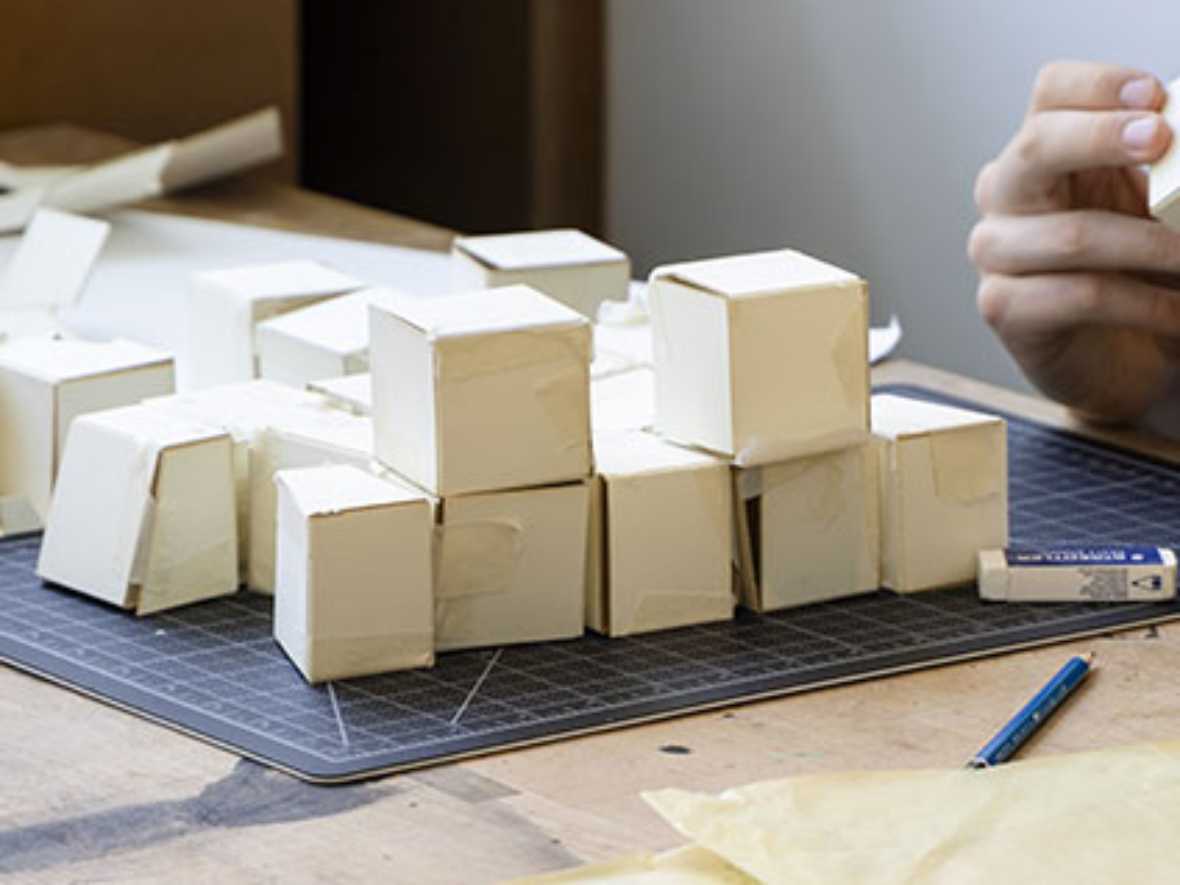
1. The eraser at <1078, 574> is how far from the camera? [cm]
110.9 centimeters
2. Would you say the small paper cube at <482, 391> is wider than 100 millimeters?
no
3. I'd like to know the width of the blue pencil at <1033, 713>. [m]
0.007 meters
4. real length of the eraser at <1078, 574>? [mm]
61 millimeters
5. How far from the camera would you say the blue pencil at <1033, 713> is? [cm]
100.9 centimeters
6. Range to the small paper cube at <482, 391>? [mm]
1053 millimeters
